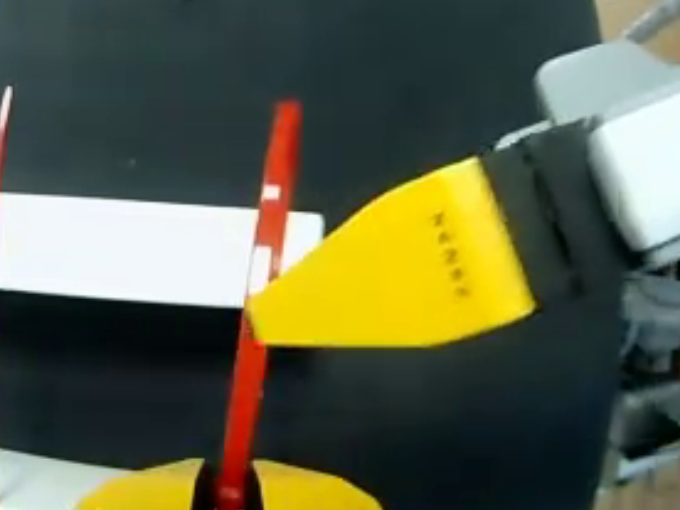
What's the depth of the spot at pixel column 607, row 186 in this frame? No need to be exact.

7 centimetres.

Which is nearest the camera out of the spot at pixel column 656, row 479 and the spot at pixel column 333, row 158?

The spot at pixel column 333, row 158.

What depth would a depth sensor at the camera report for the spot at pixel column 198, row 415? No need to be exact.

41 centimetres.

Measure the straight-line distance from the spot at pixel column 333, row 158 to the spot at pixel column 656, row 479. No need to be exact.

197 centimetres.

